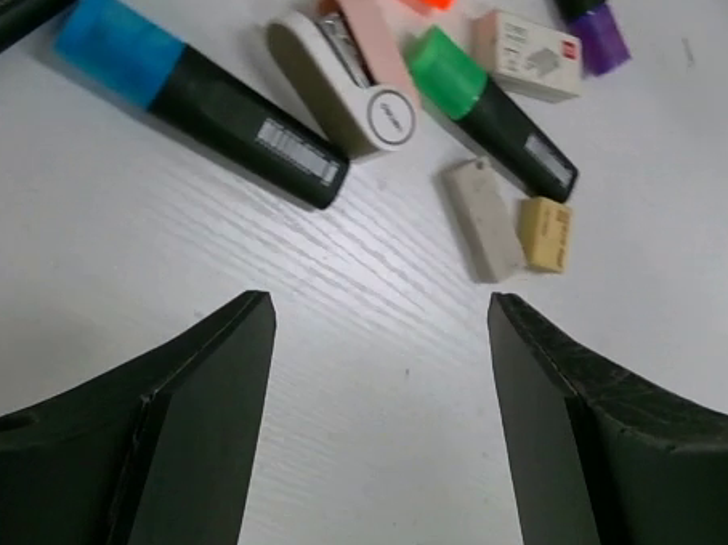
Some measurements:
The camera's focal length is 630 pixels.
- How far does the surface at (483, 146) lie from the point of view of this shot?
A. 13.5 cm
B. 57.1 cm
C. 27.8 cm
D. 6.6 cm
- C
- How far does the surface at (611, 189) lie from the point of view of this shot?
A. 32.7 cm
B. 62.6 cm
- A
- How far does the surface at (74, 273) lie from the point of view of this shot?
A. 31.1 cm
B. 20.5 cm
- B
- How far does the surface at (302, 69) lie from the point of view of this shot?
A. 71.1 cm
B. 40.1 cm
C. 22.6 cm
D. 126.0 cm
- C
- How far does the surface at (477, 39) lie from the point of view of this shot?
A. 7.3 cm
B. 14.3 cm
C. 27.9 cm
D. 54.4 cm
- C
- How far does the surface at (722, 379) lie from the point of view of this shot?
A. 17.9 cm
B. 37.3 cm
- B
